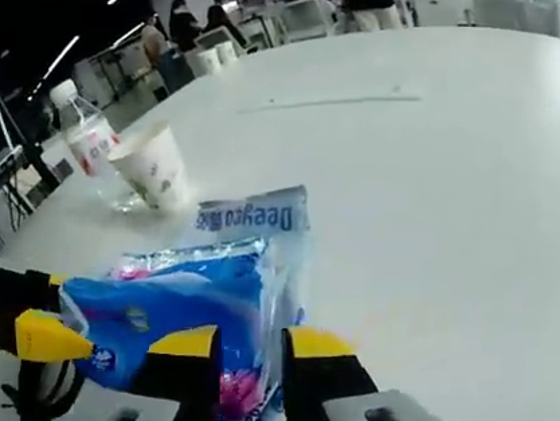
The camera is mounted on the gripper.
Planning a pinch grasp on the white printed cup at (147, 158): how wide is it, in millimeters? It measures about 57mm.
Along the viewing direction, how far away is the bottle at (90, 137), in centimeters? Its depth is about 27.4cm.
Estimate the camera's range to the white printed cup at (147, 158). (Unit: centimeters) The depth is 24.0cm.
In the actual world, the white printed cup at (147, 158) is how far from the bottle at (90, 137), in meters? The distance is about 0.096m.
